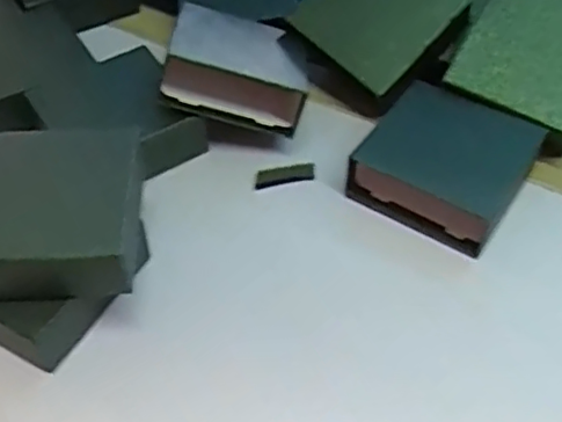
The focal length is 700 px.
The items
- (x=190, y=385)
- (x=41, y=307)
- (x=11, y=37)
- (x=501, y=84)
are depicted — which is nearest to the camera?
(x=41, y=307)

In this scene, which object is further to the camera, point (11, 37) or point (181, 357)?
point (11, 37)

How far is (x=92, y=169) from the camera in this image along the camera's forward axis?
15.13 inches

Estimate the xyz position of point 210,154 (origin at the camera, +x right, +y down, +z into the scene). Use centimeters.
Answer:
(-4.8, -3.8, 47.7)

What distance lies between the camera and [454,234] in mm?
431

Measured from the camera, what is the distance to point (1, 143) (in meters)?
0.383

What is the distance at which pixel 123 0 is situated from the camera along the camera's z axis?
1.883 feet

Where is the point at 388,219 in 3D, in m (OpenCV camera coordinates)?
(0.068, 0.005, 0.442)

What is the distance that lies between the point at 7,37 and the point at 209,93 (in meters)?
0.180

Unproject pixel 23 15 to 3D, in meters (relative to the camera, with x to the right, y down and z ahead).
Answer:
(-0.193, -0.146, 0.519)

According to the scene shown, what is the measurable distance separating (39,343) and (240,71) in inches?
8.03

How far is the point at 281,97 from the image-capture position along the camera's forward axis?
456mm

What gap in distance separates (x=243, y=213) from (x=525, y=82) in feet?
0.652

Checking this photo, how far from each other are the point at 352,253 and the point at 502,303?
92 millimetres

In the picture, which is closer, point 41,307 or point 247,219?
point 41,307

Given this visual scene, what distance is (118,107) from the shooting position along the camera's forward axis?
1.663 feet

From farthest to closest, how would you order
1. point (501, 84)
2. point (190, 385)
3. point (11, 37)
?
point (11, 37) → point (501, 84) → point (190, 385)

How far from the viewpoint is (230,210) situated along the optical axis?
44.5cm

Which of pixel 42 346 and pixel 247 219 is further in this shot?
pixel 247 219

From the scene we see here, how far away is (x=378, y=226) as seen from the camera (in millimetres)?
439

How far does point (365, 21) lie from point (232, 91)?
0.115 m

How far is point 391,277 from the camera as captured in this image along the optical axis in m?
0.426
